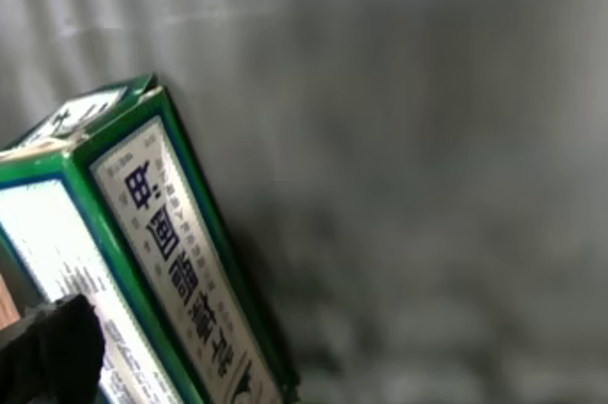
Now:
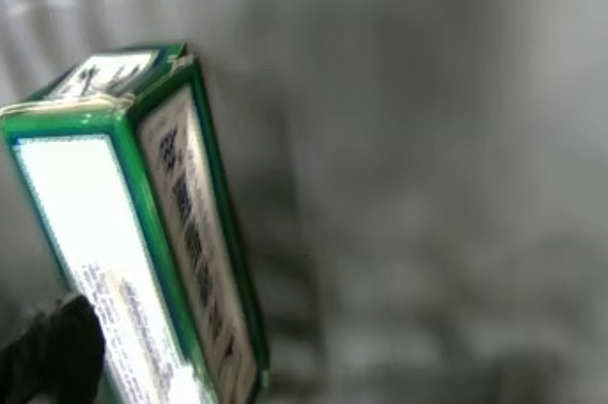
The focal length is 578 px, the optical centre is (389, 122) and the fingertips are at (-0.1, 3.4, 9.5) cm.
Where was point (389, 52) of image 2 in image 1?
[432, 79]
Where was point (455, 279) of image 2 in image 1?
[498, 319]
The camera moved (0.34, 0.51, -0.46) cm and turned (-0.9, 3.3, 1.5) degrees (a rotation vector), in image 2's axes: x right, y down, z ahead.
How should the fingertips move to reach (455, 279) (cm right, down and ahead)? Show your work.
Match in image 1: (498, 319)
Lens distortion: small
With the camera's turn undone = (498, 319) rotated by (0.9, -3.3, -1.5) degrees = (468, 305)
Parallax in y = 305 - 279 = 26 px
Pixels from centre = 305 - 122 = 183 px
Depth = (focal length * move down - pixels from centre * move ahead) / parallax = (578 * 0.51 - 183 * (-0.46)) / 26 = (294.78 - (-84.18)) / 26 = 378.96 / 26 = 14.6 cm
Right of the camera = (x - centre x) * depth / focal length = (455 - 389) * 14.6 / 578 = 1.7 cm
Down from the camera = (y - centre y) * depth / focal length = (279 - 122) * 14.6 / 578 = 4.0 cm
From the fingertips = (right, down, depth) - fingertips = (1.7, 4.0, 14.6) - (-0.1, 3.4, 9.5) = (1.8, 0.6, 5.1) cm
Would the fingertips close on that exact spot? no
